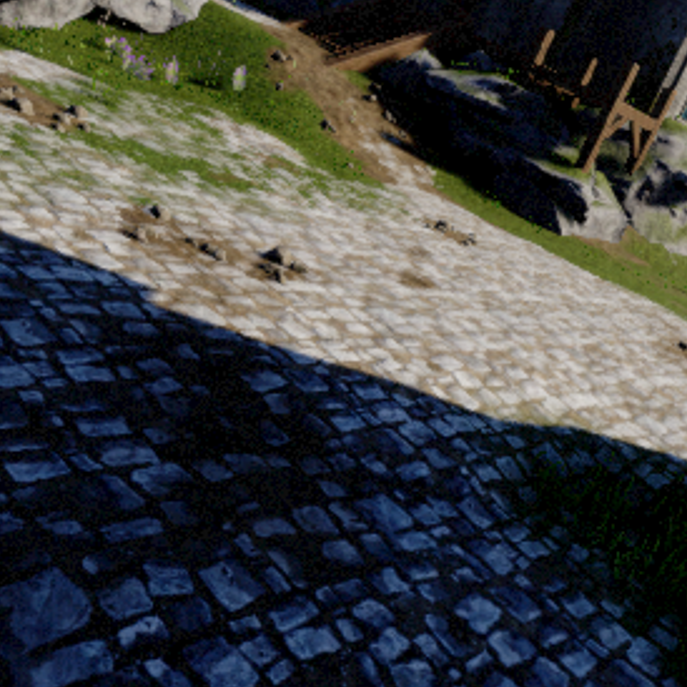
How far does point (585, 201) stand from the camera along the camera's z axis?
21.5 meters

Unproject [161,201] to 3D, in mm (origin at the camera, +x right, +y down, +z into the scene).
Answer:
(-2245, -1834, 10720)

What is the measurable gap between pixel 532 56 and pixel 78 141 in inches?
609

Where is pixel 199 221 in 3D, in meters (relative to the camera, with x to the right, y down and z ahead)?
(-1.75, -1.56, 10.55)

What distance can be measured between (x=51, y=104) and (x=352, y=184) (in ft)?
19.4

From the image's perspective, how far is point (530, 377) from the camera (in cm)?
1002

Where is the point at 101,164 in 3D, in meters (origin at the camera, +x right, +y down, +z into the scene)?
(-3.12, -2.40, 11.22)

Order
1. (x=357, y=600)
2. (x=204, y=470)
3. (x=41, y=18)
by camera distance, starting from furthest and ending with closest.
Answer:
(x=41, y=18) → (x=204, y=470) → (x=357, y=600)

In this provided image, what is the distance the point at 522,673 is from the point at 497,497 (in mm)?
2190

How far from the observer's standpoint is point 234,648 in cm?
465

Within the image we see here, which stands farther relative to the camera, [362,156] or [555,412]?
[362,156]

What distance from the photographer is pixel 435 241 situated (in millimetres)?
14884

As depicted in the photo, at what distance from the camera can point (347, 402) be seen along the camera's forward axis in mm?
7567

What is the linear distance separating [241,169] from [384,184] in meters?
4.96

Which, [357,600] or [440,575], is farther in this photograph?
[440,575]

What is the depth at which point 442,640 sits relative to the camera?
17.6 feet

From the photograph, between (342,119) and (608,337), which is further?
(342,119)

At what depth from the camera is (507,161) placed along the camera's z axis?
21701 mm

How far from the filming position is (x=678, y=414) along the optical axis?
36.4 ft

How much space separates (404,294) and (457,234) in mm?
5682

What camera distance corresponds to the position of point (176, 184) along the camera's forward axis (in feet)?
38.5

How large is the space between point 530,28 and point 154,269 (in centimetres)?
2149

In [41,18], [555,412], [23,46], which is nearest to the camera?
[555,412]
